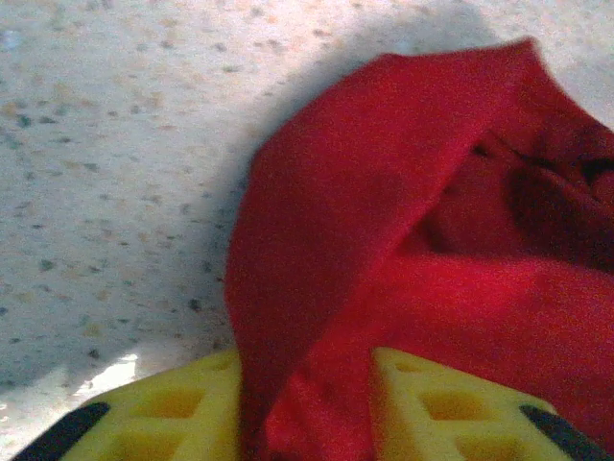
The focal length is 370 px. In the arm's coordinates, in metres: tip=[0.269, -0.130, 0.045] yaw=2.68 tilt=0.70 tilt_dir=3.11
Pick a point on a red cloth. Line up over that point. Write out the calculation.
Red cloth: at (495, 239)
Where the gripper would land: (246, 319)
Gap right in the picture ≈ 0.125 m
Gap up in the picture ≈ 0.011 m
Picture right, in the arm's axes = (cos(yaw), sin(yaw)) = (cos(2.68), sin(2.68)) = (-0.895, 0.445)
Picture up, in the arm's axes = (-sin(yaw), cos(yaw)) = (-0.445, -0.895)
Move = gap right × picture right + gap up × picture up = 0.125 × (-0.895, 0.445) + 0.011 × (-0.445, -0.895) = (-0.117, 0.046) m
New position = tip + move = (0.269, -0.130) + (-0.117, 0.046) = (0.152, -0.084) m
Distance to move = √((-0.117)² + 0.046²) = 0.126 m
Lined up before the move (within 0.02 m)? 0.126 ≥ 0.02, so no
